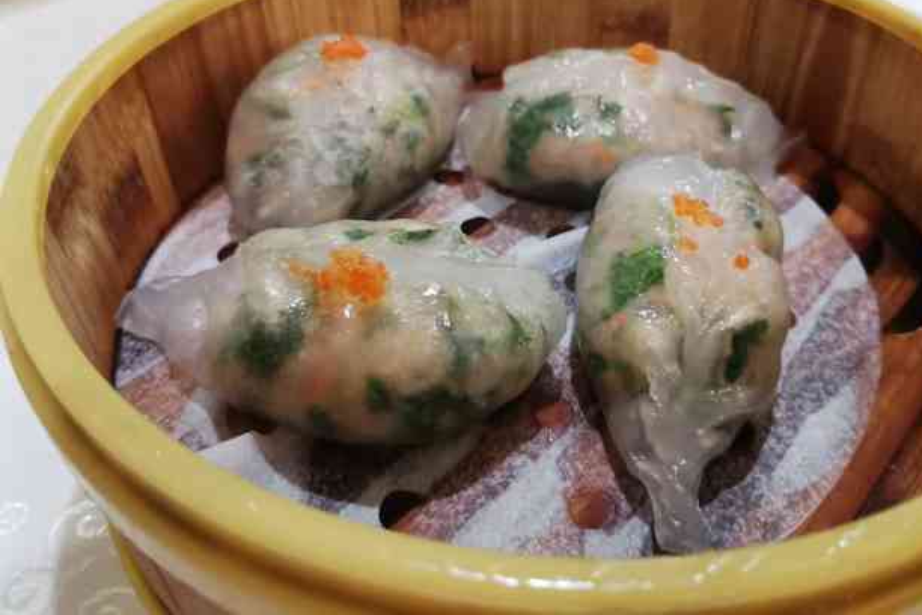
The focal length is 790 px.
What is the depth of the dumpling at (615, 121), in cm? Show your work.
Opposite edges: (458, 146), (766, 103)
True span ≈ 6.5 cm
Apparent span = √((766 - 458)² + (146 - 103)²) = 311 px
Distance from the camera = focal length · true span / apparent span = 790 · 6.5 / 311 = 16.5 cm
